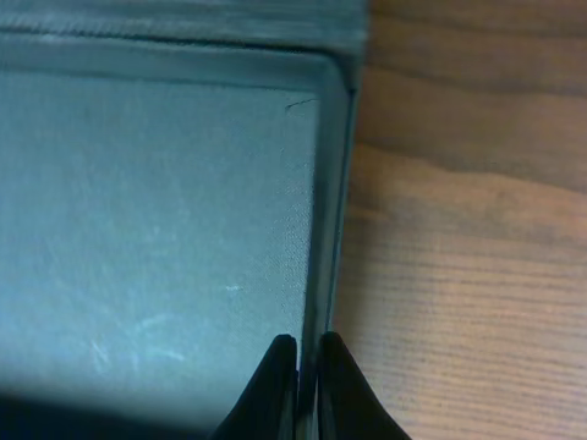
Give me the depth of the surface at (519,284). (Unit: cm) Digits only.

13.8

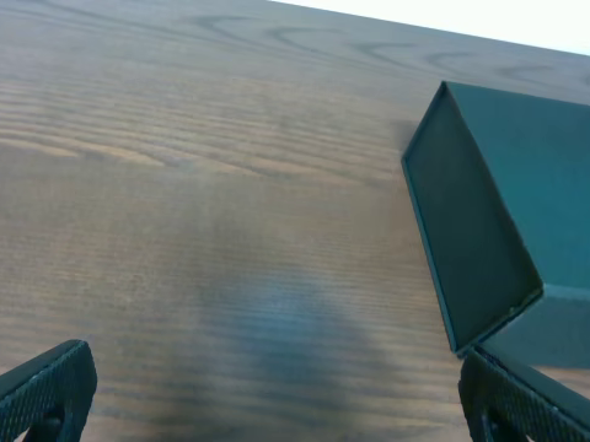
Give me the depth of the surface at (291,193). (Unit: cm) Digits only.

30.7

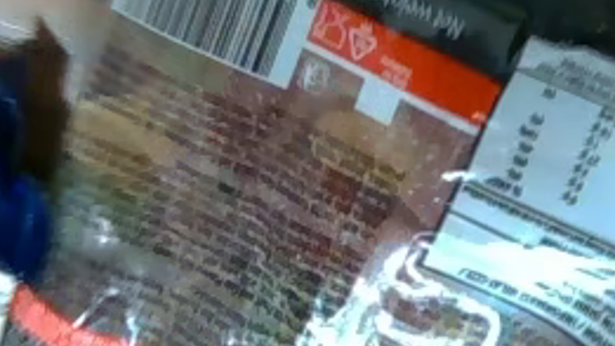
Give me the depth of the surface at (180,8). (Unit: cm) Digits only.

11.9

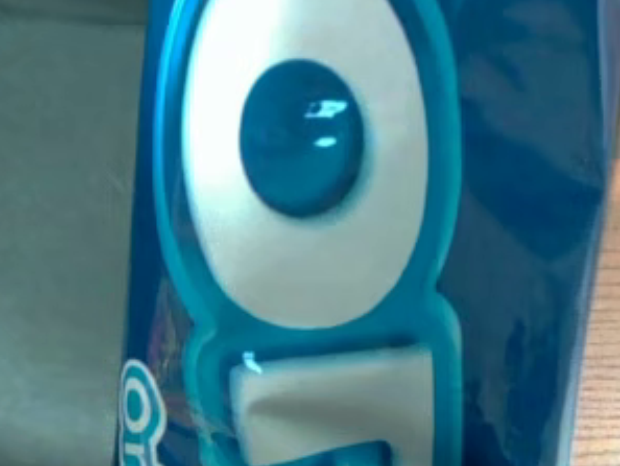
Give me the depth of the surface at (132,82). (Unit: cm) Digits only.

17.8

